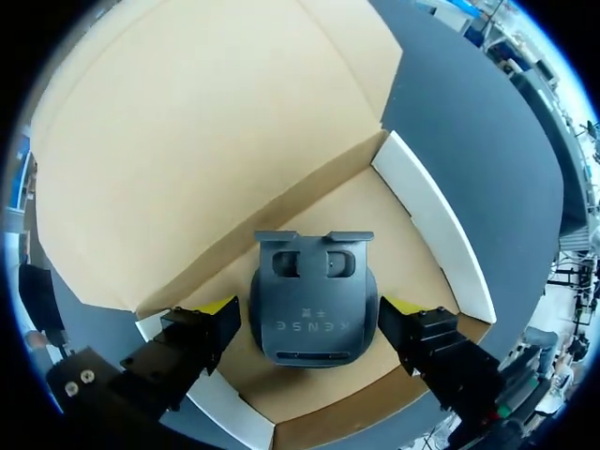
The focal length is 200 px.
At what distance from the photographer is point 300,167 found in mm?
91

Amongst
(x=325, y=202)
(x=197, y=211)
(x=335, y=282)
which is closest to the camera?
(x=197, y=211)

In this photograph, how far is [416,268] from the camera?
0.124 metres

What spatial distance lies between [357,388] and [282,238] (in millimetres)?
133

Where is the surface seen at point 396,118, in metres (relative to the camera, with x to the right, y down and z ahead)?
(0.074, -0.096, 0.135)

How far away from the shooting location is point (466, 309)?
0.108 metres

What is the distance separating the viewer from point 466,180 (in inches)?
5.08

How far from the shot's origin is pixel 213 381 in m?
0.102

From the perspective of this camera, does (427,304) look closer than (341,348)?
No

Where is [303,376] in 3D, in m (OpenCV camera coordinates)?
(-0.004, 0.109, 0.119)

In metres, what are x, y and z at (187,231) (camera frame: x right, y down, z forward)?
(-0.059, 0.000, 0.083)

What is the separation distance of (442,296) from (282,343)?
0.395 ft

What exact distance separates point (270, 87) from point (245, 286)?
12.0 cm

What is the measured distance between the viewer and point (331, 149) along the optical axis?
9.2cm

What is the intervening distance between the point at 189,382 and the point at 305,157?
0.346 ft

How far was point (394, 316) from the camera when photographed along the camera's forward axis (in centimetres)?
8.5

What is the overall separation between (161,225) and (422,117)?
21.0 cm

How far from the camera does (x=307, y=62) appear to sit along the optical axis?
6.7 cm

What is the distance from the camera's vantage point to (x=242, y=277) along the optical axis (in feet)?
0.420

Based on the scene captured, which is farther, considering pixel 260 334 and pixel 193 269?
pixel 260 334

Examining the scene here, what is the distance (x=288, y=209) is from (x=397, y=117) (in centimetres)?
12.4

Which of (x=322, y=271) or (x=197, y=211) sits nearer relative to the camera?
(x=197, y=211)

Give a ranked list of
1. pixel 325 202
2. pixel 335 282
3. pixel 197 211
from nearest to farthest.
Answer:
pixel 197 211 < pixel 335 282 < pixel 325 202
